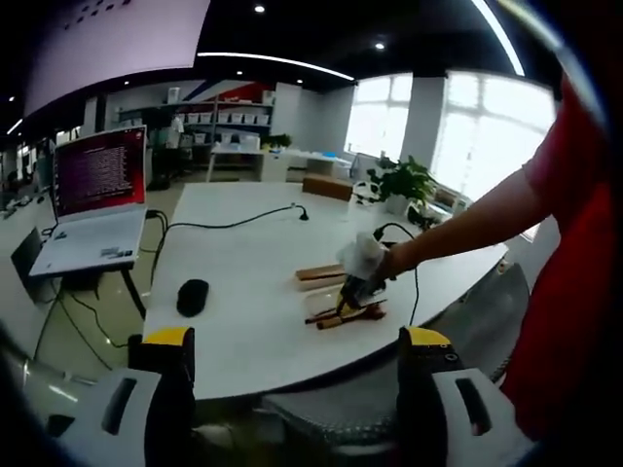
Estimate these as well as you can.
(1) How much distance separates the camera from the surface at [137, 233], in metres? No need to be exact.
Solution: About 0.36 metres from the camera.
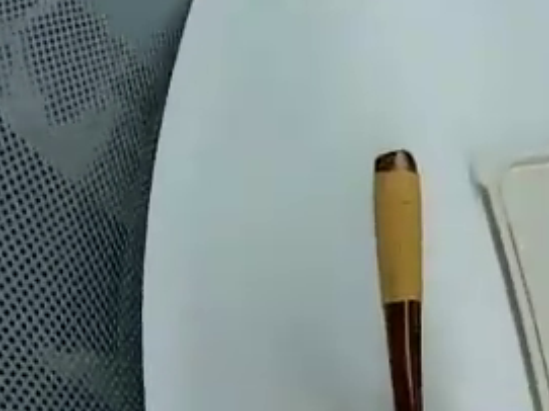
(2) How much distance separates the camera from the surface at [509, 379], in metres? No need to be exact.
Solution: About 0.11 metres from the camera.
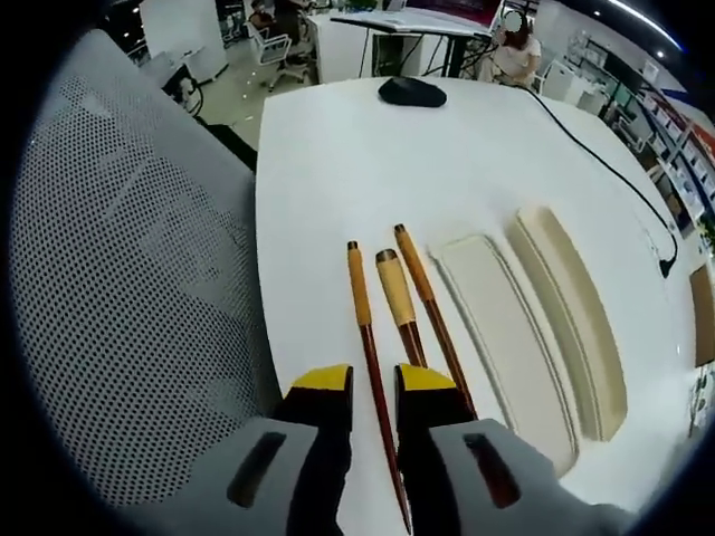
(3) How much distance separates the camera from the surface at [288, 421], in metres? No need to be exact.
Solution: About 0.06 metres from the camera.
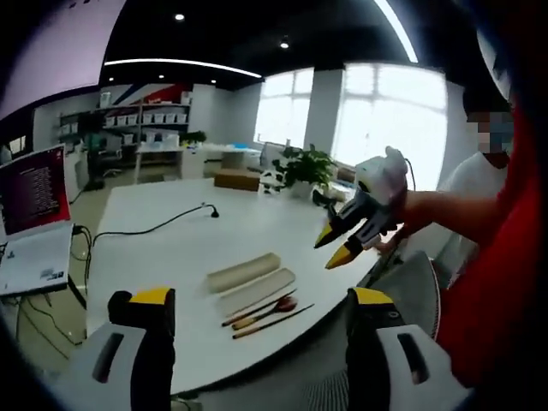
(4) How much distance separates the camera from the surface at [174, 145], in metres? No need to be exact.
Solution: About 2.93 metres from the camera.
